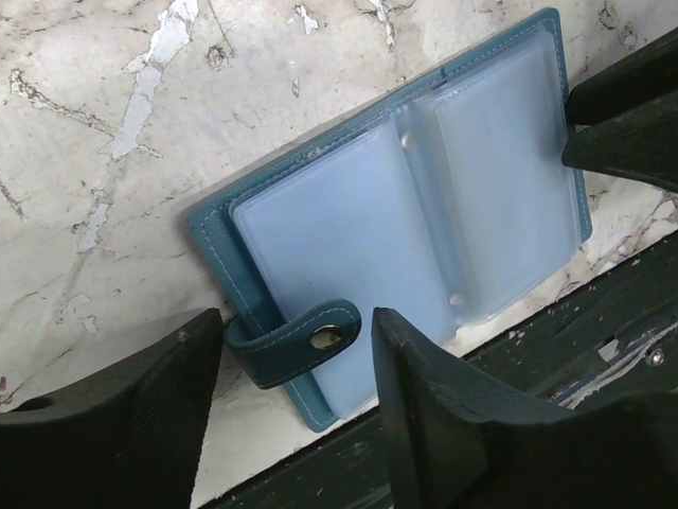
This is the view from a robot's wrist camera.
<question>From the jaws, how far left or right is the card holder @ (415, 214) in centimetres? No need to be exact.</question>
<answer>4 cm right</answer>
<question>Work out how far the card holder @ (415, 214) is from the camera's viewpoint. Use centimetres. No need to be exact.</question>
<answer>16 cm</answer>
